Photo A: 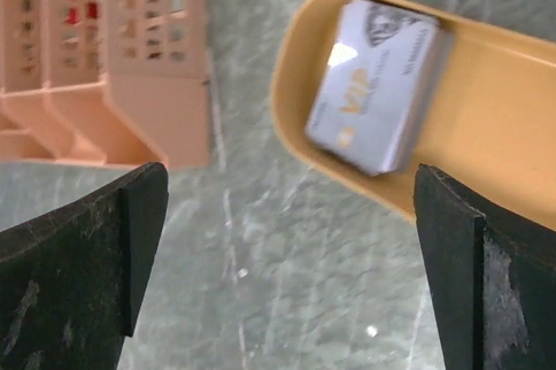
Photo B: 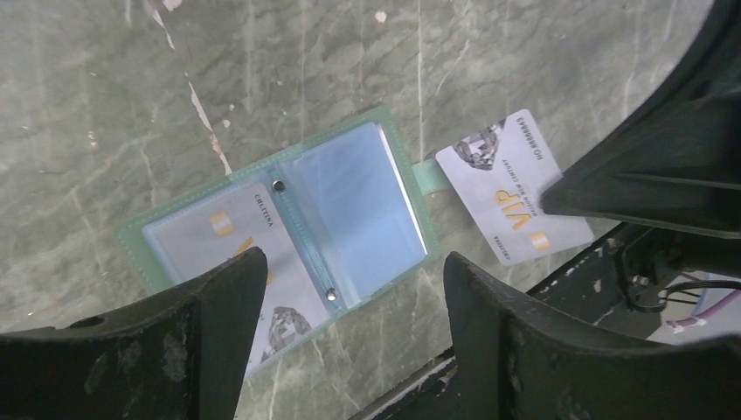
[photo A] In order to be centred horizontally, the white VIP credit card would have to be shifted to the left.
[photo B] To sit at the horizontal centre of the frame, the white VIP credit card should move left.
